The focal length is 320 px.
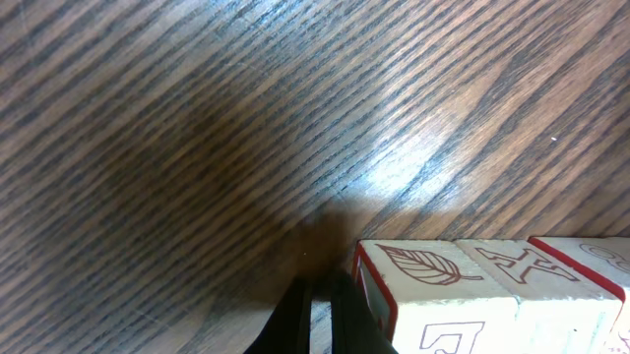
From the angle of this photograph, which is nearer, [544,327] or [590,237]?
[544,327]

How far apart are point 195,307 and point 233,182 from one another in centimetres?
4.0

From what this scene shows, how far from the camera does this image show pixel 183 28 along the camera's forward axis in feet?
0.228

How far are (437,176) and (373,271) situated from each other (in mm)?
33

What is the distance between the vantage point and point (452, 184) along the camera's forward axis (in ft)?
0.308

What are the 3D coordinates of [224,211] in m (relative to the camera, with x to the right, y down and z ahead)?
(-0.024, 0.009, 0.084)

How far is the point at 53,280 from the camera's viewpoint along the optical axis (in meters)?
0.082

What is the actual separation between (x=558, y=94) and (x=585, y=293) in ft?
0.178

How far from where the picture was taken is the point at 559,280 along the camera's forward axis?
85 mm

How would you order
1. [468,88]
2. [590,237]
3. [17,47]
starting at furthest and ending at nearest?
1. [590,237]
2. [468,88]
3. [17,47]

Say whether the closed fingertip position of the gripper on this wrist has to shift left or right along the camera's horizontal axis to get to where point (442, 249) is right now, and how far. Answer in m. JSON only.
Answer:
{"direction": "right", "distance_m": 0.038}

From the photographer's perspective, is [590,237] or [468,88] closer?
[468,88]

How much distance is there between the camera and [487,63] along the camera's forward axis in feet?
0.276

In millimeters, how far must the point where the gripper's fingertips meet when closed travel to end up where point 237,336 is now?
28

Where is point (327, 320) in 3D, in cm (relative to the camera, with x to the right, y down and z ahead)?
(0.3, 4.5, 10.1)

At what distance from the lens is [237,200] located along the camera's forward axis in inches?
3.30

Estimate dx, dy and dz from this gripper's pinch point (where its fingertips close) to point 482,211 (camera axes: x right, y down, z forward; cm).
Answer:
(5.3, -2.3, 0.4)

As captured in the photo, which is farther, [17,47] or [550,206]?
[550,206]

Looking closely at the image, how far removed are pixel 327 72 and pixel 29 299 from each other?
0.096 m

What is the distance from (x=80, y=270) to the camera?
0.269 feet

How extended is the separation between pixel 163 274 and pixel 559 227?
0.413ft

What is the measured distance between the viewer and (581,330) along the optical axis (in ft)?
0.263

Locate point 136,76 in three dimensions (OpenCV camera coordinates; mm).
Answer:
(-40, -23, 71)

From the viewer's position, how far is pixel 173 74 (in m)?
0.072

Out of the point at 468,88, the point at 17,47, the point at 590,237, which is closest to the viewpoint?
the point at 17,47

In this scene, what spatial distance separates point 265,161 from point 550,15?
8.4 centimetres
